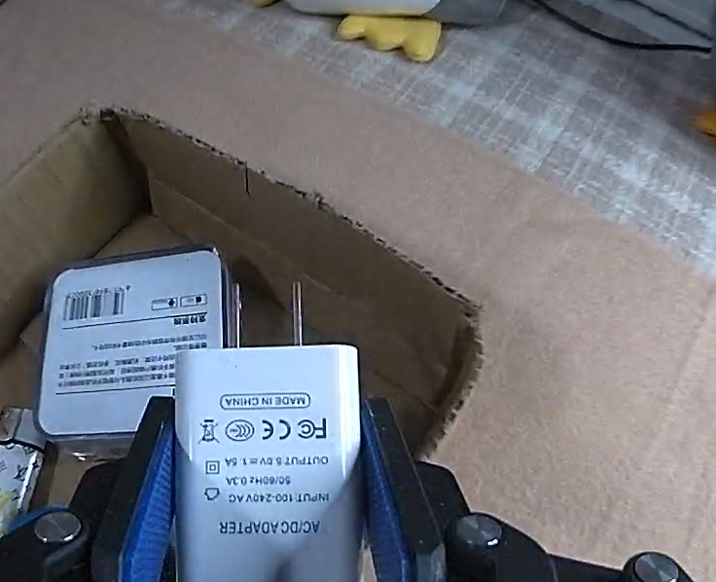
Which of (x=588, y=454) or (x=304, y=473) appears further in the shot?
(x=588, y=454)

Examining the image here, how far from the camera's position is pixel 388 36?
0.986 ft

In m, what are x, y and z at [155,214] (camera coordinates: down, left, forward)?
(-0.033, 0.087, 0.247)

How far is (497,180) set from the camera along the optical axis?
258mm

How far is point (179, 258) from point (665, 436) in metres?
0.191

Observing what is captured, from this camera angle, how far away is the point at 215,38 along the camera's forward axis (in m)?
0.317

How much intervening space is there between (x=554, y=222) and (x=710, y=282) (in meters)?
0.077

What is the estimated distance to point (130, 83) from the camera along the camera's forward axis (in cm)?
30.1

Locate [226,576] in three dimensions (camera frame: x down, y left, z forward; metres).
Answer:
(0.051, 0.022, 0.096)

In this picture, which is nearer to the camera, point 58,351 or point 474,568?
point 474,568

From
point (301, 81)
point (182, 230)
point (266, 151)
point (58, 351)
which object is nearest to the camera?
point (58, 351)

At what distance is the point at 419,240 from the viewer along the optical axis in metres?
0.244

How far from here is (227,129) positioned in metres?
0.280

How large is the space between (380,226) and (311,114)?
0.075m

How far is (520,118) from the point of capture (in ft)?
0.915

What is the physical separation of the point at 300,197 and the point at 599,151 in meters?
0.168

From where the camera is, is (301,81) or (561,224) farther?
(301,81)

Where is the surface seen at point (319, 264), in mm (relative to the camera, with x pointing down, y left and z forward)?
(-9, 12, 196)

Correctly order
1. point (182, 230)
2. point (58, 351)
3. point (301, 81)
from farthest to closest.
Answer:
point (301, 81)
point (182, 230)
point (58, 351)

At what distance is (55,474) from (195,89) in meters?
0.205

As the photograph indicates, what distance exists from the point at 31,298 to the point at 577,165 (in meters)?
0.248

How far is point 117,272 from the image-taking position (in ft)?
0.663

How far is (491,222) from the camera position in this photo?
248mm
